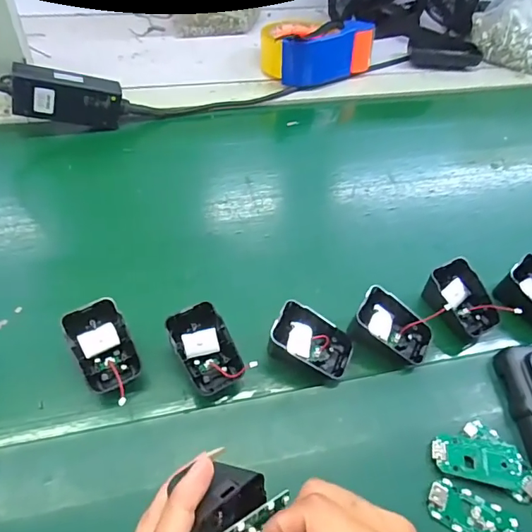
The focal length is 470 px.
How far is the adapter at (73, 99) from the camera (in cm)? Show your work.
Edge pixels: (11, 87), (120, 107)
Physical size ≈ 12.8 cm
Size in the image = √((120 - 11)² + (107 - 87)²) = 111 px
Distance = focal length · physical size / size in the image = 470 · 12.8 / 111 = 54.2 cm
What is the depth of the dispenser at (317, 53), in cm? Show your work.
Edge pixels: (260, 54), (372, 52)
Physical size ≈ 15.7 cm
Size in the image = √((372 - 260)² + (54 - 52)²) = 112 px
Distance = focal length · physical size / size in the image = 470 · 15.7 / 112 = 65.9 cm
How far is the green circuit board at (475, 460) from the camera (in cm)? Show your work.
Edge pixels: (431, 445), (531, 471)
Physical size ≈ 7.8 cm
Size in the image = √((531 - 431)² + (471 - 445)²) = 103 px
Distance = focal length · physical size / size in the image = 470 · 7.8 / 103 = 35.6 cm
